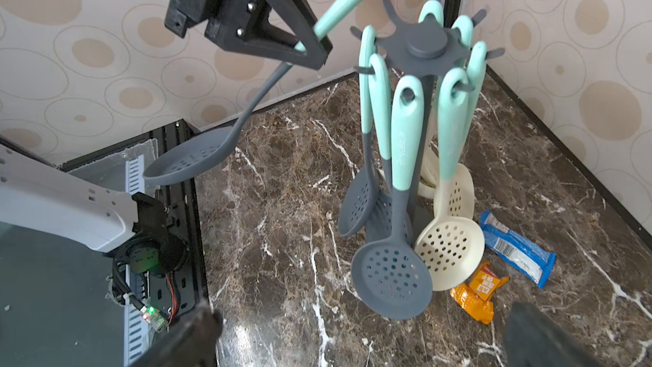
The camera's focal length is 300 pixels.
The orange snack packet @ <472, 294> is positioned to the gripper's right.
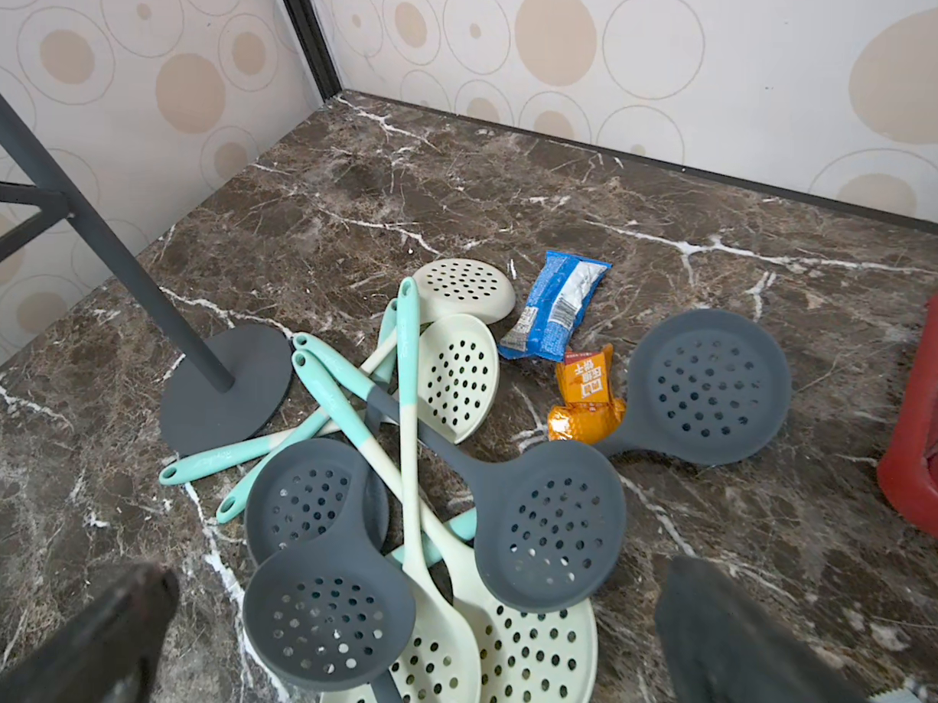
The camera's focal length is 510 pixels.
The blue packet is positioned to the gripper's right.
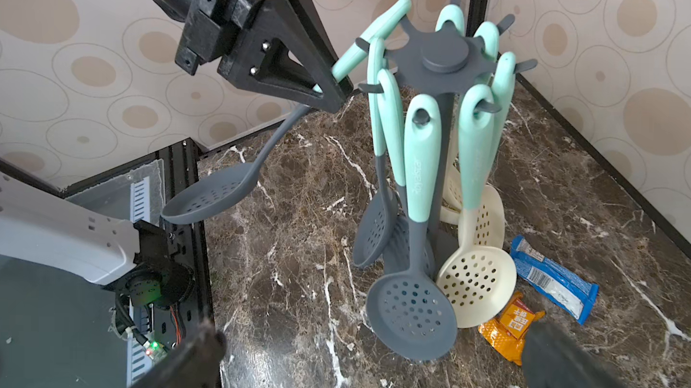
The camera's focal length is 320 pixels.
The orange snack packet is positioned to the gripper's right.
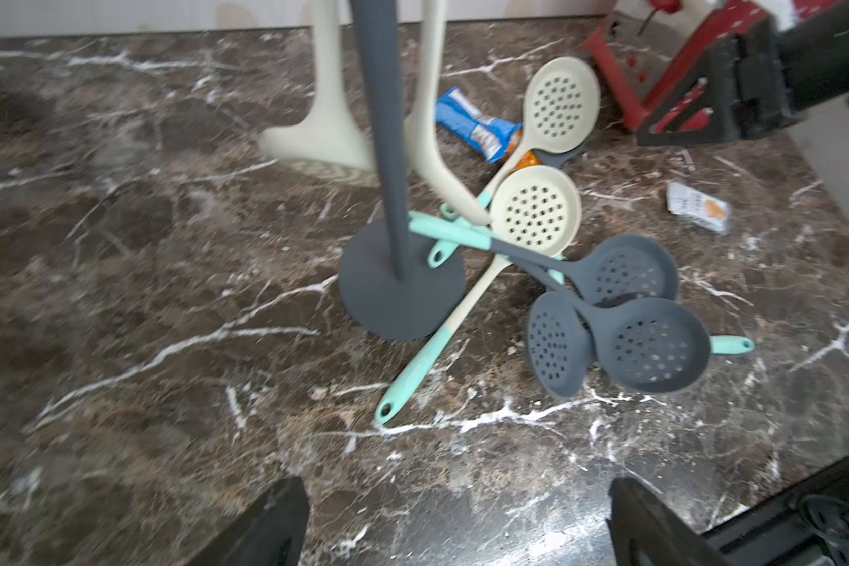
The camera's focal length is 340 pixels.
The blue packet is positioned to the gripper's right.
